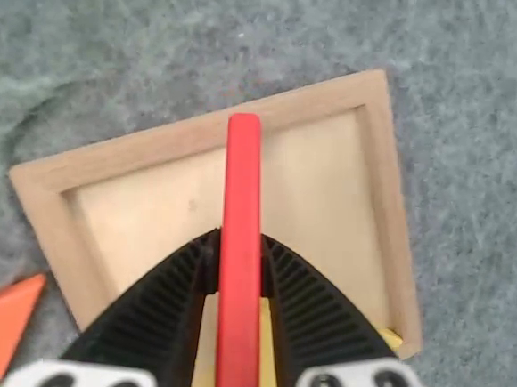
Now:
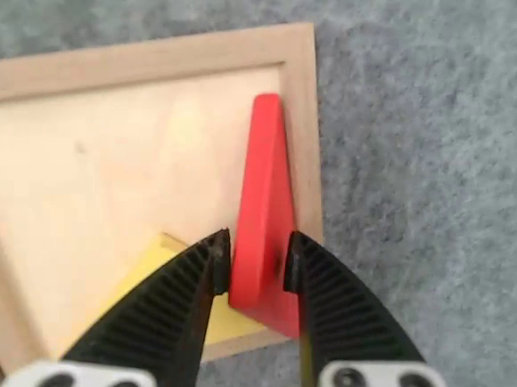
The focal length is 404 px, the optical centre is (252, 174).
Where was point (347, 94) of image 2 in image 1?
[408, 125]
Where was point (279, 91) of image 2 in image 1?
[357, 131]
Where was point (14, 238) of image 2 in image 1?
hidden
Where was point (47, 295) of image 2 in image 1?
hidden
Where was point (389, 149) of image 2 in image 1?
[449, 168]
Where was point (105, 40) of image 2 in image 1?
[208, 107]
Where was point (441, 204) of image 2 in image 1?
[499, 212]
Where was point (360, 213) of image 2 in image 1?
[434, 230]
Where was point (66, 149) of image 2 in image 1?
[180, 210]
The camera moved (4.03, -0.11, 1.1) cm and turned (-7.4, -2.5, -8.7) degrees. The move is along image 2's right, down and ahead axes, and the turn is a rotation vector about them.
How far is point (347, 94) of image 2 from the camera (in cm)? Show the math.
Match in image 1: (408, 125)
Lens distortion: small
Corrected for the turn = (408, 125) rotated by (7.4, 2.5, 8.7) degrees = (442, 96)
Parallax in x = 442 - 347 = 95 px
Pixels from centre = 442 - 252 = 190 px
Depth = (focal length * move right - pixels from centre * move ahead) / parallax = (404 * 4.03 - 190 * 1.1) / 95 = (1628.12 - 209) / 95 = 1419.12 / 95 = 14.9 cm
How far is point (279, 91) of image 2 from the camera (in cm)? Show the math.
Match in image 1: (357, 131)
Lens distortion: small
Corrected for the turn = (357, 131) rotated by (7.4, 2.5, 8.7) degrees = (388, 95)
Parallax in x = 388 - 279 = 109 px
Pixels from centre = 388 - 252 = 136 px
Depth = (focal length * move right - pixels from centre * move ahead) / parallax = (404 * 4.03 - 136 * 1.1) / 109 = (1628.12 - 149.6) / 109 = 1478.52 / 109 = 13.6 cm
